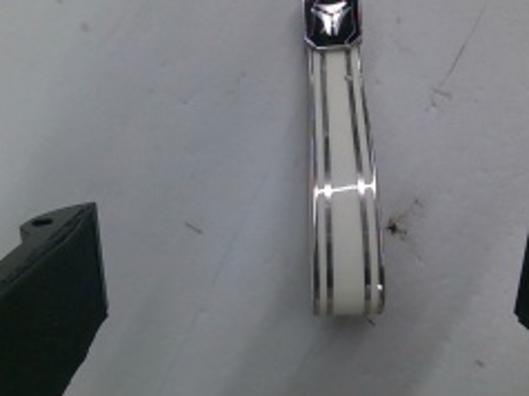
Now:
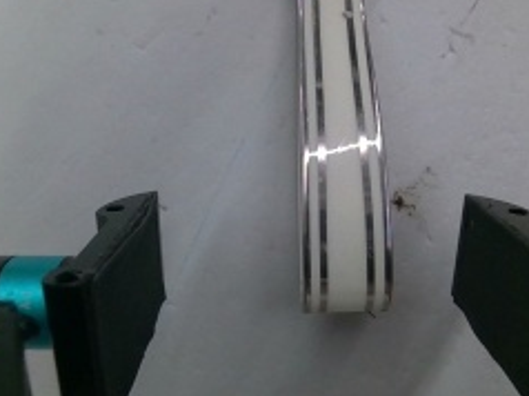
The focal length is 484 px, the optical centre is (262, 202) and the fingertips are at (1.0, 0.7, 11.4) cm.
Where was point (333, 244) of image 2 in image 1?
[337, 262]
